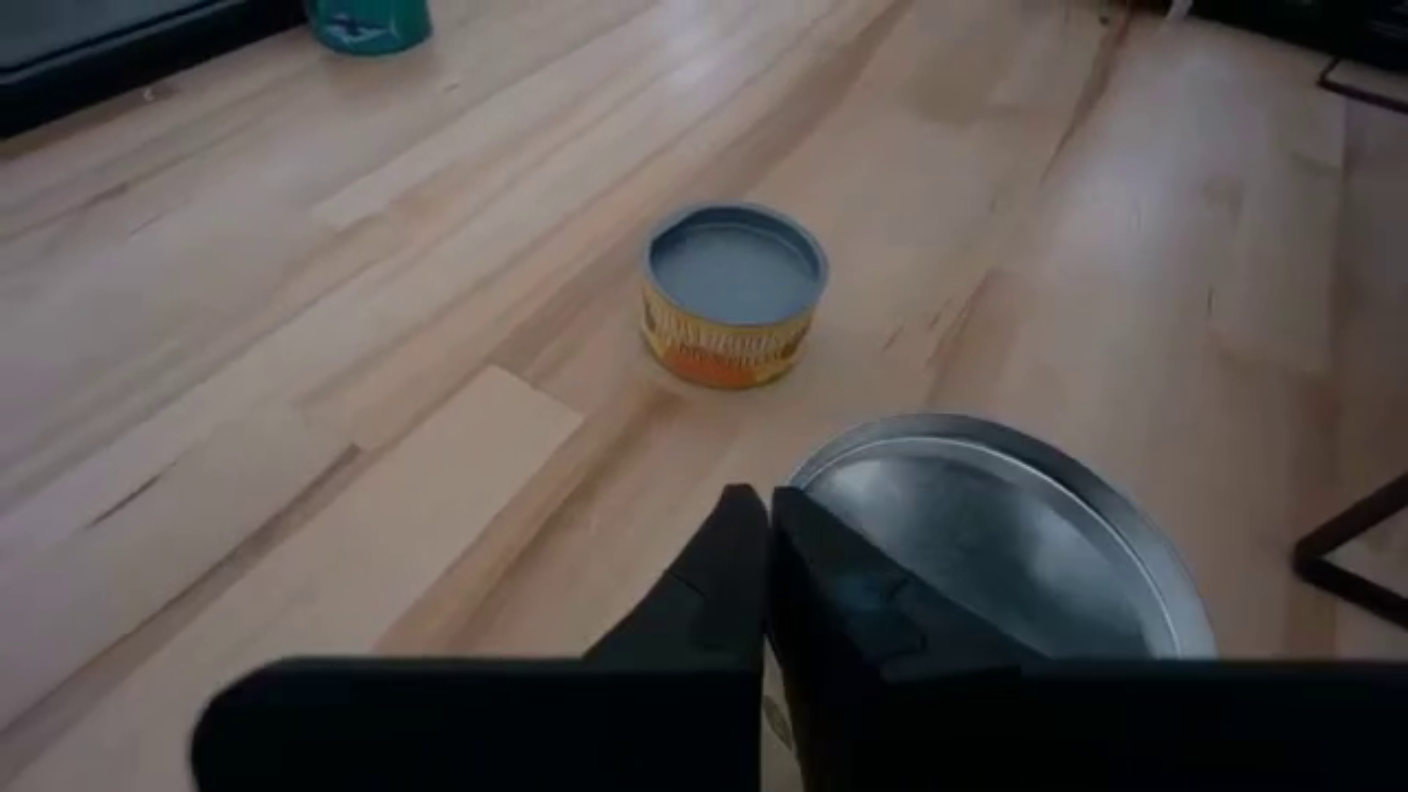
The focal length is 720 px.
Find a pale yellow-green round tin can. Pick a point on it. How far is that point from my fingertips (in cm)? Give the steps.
Where the fingertips would meet: at (776, 523), depth ≈ 11.0 cm
Pale yellow-green round tin can: at (735, 262), depth ≈ 25.0 cm
Ahead = object depth − fingertip depth = 25.0 − 11.0 = 14.0 cm
Right of the fingertips ≈ -0.1 cm
Down from the fingertips ≈ -6.7 cm
Distance = √(ahead² + right² + down²) = √(14.0² + (-0.1)² + (-6.7)²) = 15.5 cm
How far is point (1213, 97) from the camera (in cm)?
42.6
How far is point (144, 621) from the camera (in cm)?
18.8
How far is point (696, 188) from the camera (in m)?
0.323
